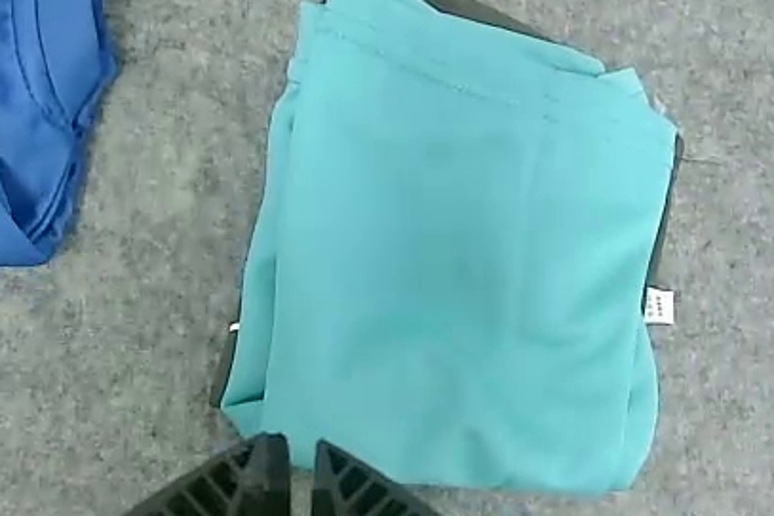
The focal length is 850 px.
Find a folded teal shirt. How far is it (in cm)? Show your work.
Location: (464, 229)
Endpoints: (426, 484), (503, 29)
Size in the image = √((503 - 426)² + (484 - 29)²) = 461 px
Real size ≈ 16.3 cm
Depth = focal length · real size / size in the image = 850 · 16.3 / 461 = 30.1 cm
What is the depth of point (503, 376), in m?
0.31
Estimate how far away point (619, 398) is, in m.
0.30
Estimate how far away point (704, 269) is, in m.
0.38
